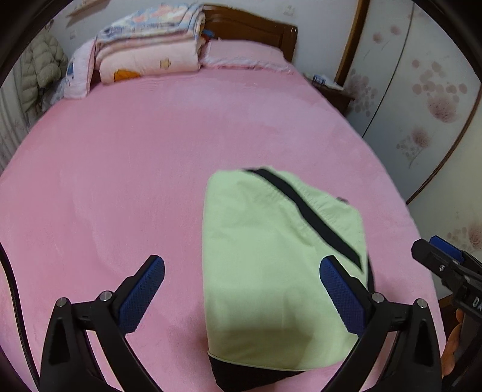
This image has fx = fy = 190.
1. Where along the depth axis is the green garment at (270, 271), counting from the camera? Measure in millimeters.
~240mm
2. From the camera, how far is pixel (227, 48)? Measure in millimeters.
~936mm
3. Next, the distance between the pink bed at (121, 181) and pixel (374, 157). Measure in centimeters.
~81.8cm
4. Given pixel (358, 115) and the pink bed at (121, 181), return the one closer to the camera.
The pink bed at (121, 181)
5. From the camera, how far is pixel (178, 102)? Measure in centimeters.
~59.2cm
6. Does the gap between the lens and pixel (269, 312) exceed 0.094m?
Yep
